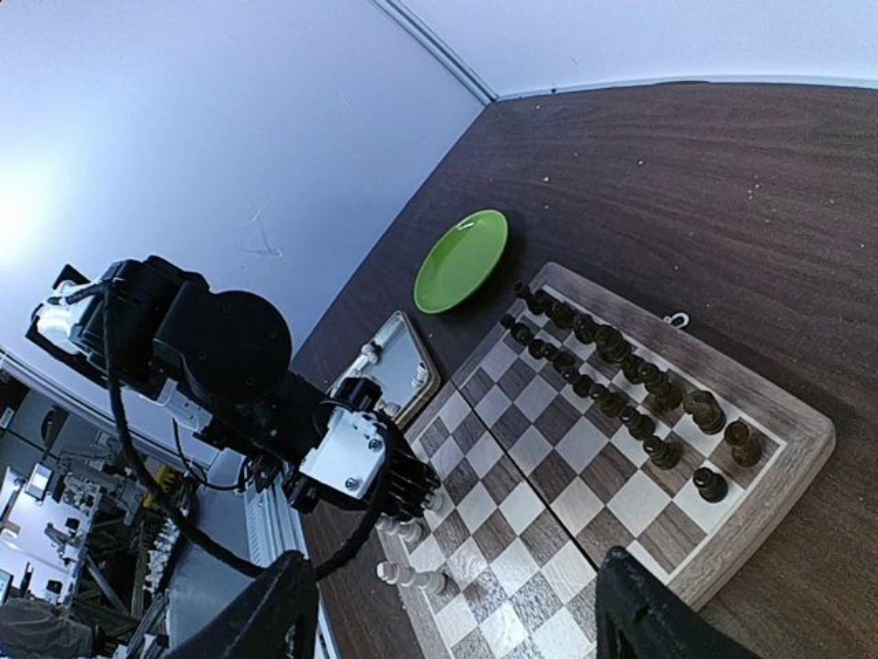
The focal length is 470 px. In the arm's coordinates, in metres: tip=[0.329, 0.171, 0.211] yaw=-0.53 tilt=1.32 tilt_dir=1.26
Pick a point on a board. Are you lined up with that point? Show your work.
Board: pixel (568, 453)
Spot straight below the gripper: (696, 625)
Offset right in the picture: about -0.048 m
Offset up in the picture: about 0.129 m
Picture right, in the arm's axes = (cos(yaw), sin(yaw)) = (cos(-0.53), sin(-0.53)) = (0.863, -0.506)
Picture up, in the arm's axes = (-sin(yaw), cos(yaw)) = (0.506, 0.863)
Move = offset right * picture right + offset up * picture up = -0.048 * (0.863, -0.506) + 0.129 * (0.506, 0.863) = (0.024, 0.136) m
Goal = tip + move = (0.329, 0.171) + (0.024, 0.136) = (0.353, 0.307) m
Distance to move = sqrt(0.024^2 + 0.136^2) = 0.138 m
Lined up (within 0.02 m)? 0.138 >= 0.02, so no
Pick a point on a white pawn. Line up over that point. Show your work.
White pawn: pixel (391, 573)
Spot straight below the gripper: (696, 625)
Offset right in the picture: about -0.169 m
Offset up in the picture: about 0.065 m
Picture right, in the arm's axes = (cos(yaw), sin(yaw)) = (cos(-0.53), sin(-0.53)) = (0.863, -0.506)
Picture up, in the arm's axes = (-sin(yaw), cos(yaw)) = (0.506, 0.863)
Move = offset right * picture right + offset up * picture up = -0.169 * (0.863, -0.506) + 0.065 * (0.506, 0.863) = (-0.113, 0.142) m
Goal = tip + move = (0.329, 0.171) + (-0.113, 0.142) = (0.216, 0.313) m
Distance to move = sqrt((-0.113)^2 + 0.142^2) = 0.181 m
Already lined up (within 0.02 m)? 0.181 >= 0.02, so no
